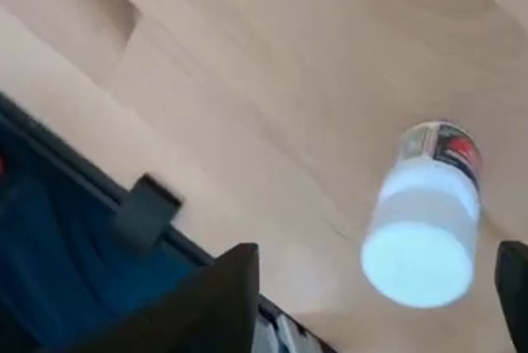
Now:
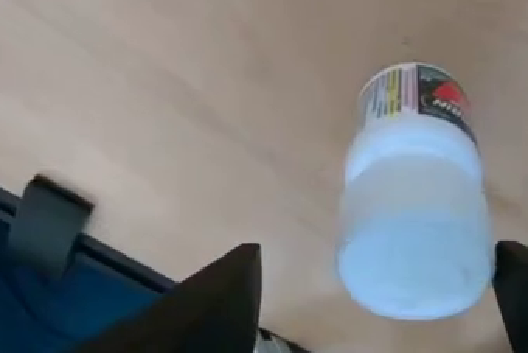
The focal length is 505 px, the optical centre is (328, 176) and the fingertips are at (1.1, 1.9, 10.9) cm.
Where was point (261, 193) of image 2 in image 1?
[310, 207]
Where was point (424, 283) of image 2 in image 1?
[428, 281]
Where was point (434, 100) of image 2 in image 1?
[446, 150]
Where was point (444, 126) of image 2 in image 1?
[452, 170]
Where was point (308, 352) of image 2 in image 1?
[336, 352]
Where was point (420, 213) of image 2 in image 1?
[424, 224]
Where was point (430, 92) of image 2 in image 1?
[445, 144]
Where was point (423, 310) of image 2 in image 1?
[426, 301]
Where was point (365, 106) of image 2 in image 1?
[399, 149]
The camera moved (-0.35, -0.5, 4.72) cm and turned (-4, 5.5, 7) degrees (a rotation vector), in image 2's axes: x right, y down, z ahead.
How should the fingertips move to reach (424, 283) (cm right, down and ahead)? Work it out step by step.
Same point in image 1: (428, 281)
Lens distortion: small
Without the rotation = (428, 281) rotated by (4, -5.5, -7) degrees = (387, 234)
Shift in y = 234 − 283 = -49 px
Pixels from centre = 234 − 176 = 58 px
Depth = (focal length × move down − pixels from centre × move ahead) ÷ shift = (505 × (-0.5) − 58 × 4.72) ÷ (-49) = (-252.5 − 273.76) ÷ (-49) = -526.26 ÷ (-49) = 10.7 cm
Right of the camera = (x − centre x) × depth ÷ focal length = (424 − 328) × 10.7 ÷ 505 = 2.0 cm
Down from the camera = (y − centre y) × depth ÷ focal length = (283 − 176) × 10.7 ÷ 505 = 2.3 cm
Offset = (right, down, depth) − fingertips = (2.0, 2.3, 10.7) − (1.1, 1.9, 10.9) = (0.9, 0.4, -0.2) cm
Between the fingers? yes
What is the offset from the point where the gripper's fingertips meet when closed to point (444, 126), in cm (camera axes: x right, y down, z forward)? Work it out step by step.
Same point in image 1: (452, 170)
Lens distortion: small
Without the rotation = (452, 170) rotated by (4, -5.5, -7) degrees = (398, 123)
Shift in x = 398 − 444 = -46 px
Pixels from centre = 398 − 328 = 70 px
Depth = (focal length × move right − pixels from centre × move ahead) ÷ shift = (505 × (-0.35) − 70 × 4.72) ÷ (-46) = (-176.75 − 330.4) ÷ (-46) = -507.15 ÷ (-46) = 11.0 cm
Right of the camera = (x − centre x) × depth ÷ focal length = (444 − 328) × 11.0 ÷ 505 = 2.5 cm
Down from the camera = (y − centre y) × depth ÷ focal length = (126 − 176) × 11.0 ÷ 505 = -1.1 cm
Offset = (right, down, depth) − fingertips = (2.5, -1.1, 11.0) − (1.1, 1.9, 10.9) = (1.4, -3.0, 0.1) cm
Between the fingers? no
